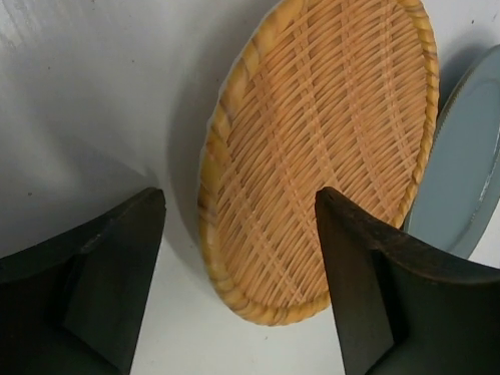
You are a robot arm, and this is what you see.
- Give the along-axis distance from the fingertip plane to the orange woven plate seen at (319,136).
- 4 centimeters
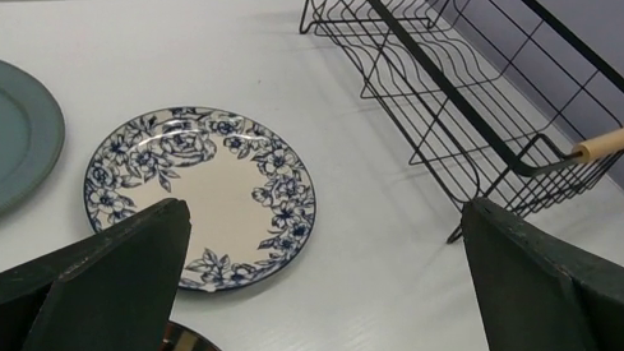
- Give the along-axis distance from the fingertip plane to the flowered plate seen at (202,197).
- 19 centimeters
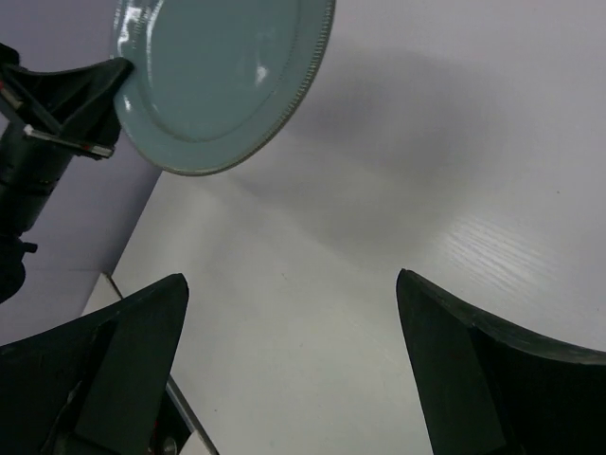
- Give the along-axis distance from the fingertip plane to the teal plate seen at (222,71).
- 18 centimeters
